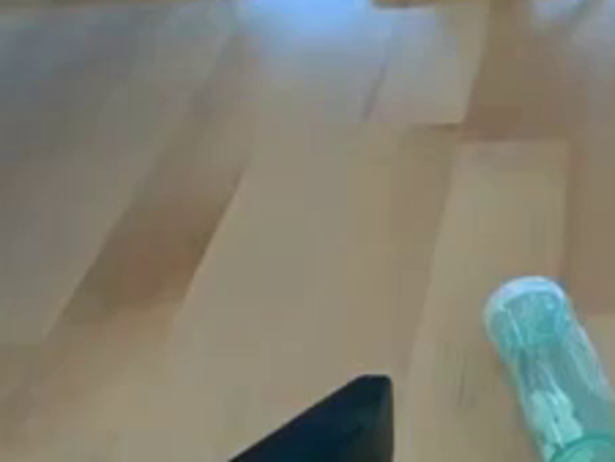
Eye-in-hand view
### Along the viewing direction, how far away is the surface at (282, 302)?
About 33.0 cm from the camera.

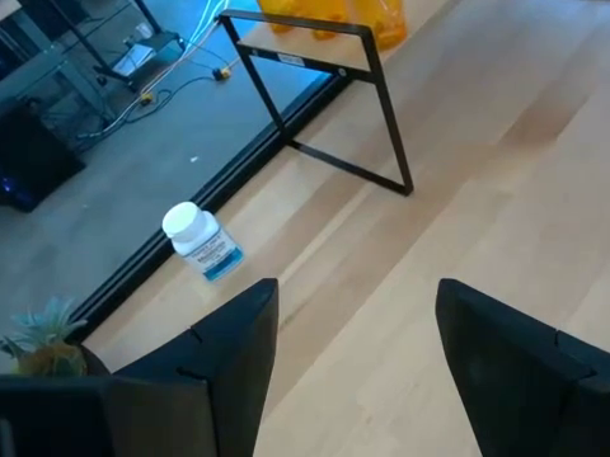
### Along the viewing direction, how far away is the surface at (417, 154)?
About 45.5 cm from the camera.

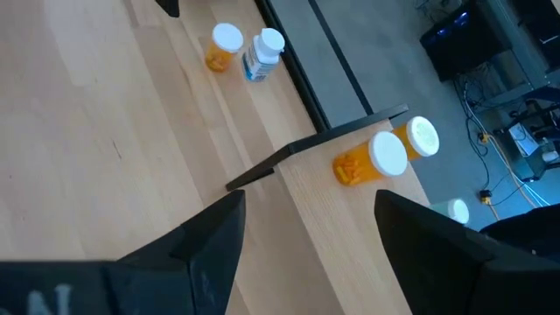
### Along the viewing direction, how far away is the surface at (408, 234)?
About 8.1 cm from the camera.

